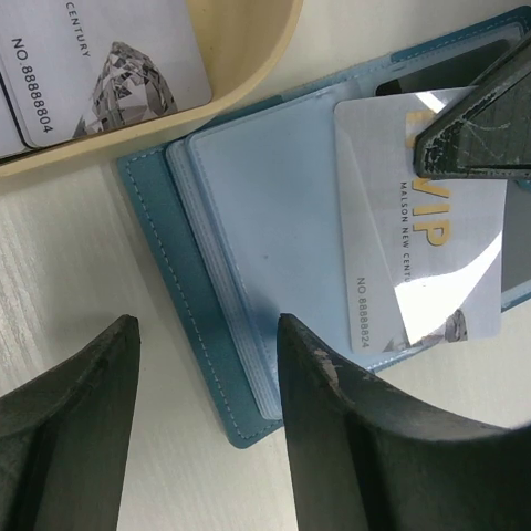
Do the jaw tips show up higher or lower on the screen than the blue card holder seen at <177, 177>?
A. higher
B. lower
B
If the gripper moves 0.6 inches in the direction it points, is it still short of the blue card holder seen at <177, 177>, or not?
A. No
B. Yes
B
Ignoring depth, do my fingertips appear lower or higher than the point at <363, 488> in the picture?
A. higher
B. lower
A
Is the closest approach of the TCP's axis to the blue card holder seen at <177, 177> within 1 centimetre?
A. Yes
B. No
B
